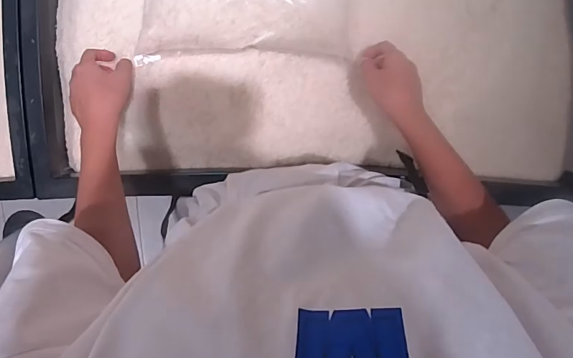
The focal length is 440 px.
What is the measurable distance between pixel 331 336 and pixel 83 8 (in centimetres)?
54.0

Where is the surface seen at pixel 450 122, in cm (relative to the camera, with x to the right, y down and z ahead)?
(22.8, -8.5, 58.7)

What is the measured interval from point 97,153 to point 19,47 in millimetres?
244

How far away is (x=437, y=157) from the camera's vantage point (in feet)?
1.42

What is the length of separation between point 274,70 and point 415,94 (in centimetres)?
17.7

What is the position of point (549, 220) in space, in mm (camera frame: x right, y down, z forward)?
(208, 23, 304)

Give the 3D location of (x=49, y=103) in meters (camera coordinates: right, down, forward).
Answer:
(-0.316, -0.114, 0.535)

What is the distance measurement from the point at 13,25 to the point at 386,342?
0.59 meters

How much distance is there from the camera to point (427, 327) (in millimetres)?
197

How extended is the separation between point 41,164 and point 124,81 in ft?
0.60

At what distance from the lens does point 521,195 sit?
2.017ft

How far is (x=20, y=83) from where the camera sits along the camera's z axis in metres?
0.51

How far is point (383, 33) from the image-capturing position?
22.75 inches

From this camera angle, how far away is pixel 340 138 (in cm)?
58.6

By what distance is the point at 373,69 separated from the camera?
20.48 inches

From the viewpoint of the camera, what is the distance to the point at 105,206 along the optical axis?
15.95 inches

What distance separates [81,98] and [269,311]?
0.35 meters

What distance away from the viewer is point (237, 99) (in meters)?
0.54
